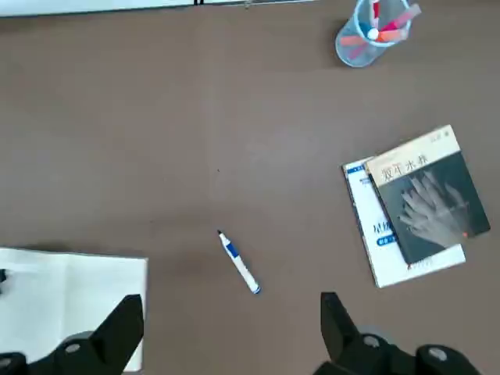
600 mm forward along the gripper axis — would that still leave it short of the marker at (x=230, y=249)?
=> No.
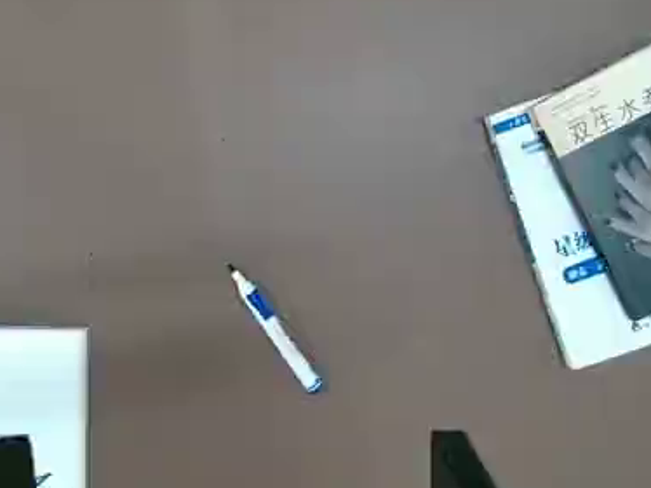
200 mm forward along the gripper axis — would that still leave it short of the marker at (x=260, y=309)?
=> Yes.
